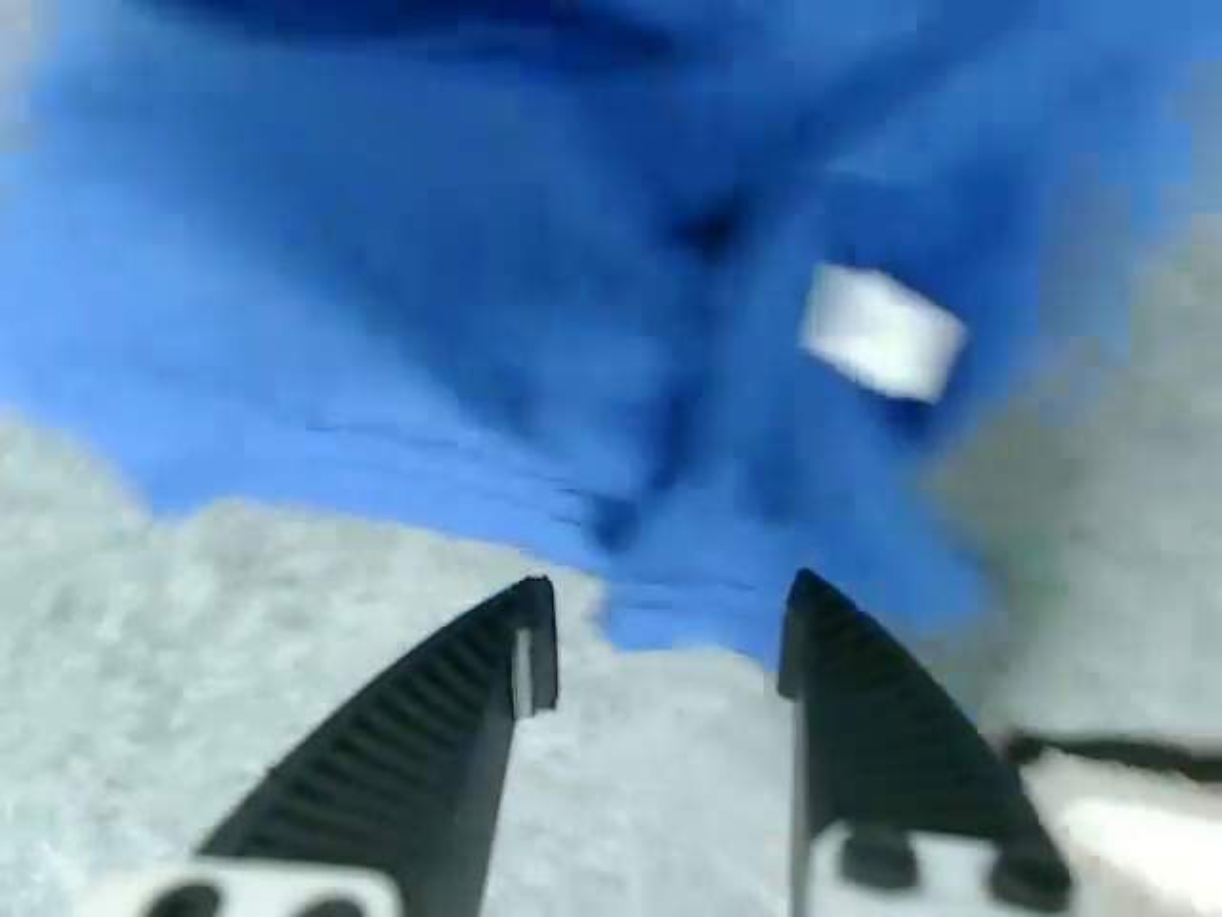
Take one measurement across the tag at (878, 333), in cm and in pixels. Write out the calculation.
Real size ≈ 1.9 cm
Edge pixels: (857, 382), (900, 284)
Size in pixels = √((900 - 857)² + (382 - 284)²) = 107 px
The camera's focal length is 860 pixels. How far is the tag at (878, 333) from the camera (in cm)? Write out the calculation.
Depth = focal length · real size / size in pixels = 860 · 1.9 / 107 = 15.3 cm
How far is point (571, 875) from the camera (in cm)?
21.5
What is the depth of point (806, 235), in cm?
15.4
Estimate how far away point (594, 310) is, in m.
0.16
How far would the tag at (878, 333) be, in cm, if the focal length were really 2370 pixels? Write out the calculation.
Depth = focal length · real size / size in pixels = 2370 · 1.9 / 107 = 42.1 cm
